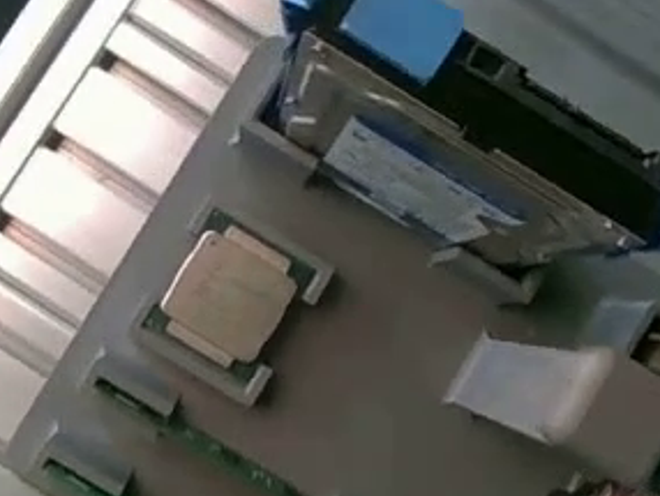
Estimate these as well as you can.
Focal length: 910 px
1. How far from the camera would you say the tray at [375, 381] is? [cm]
Its depth is about 37.1 cm.
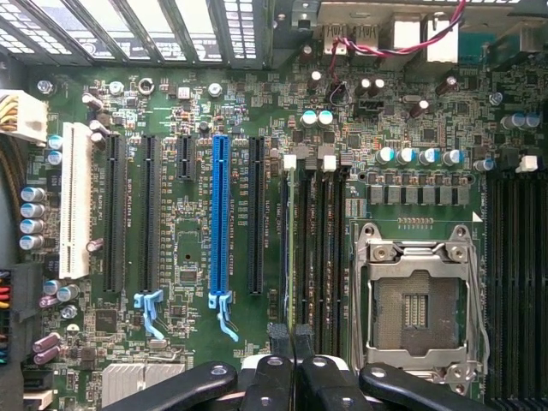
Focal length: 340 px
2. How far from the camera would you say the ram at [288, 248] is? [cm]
Its depth is about 19.4 cm.
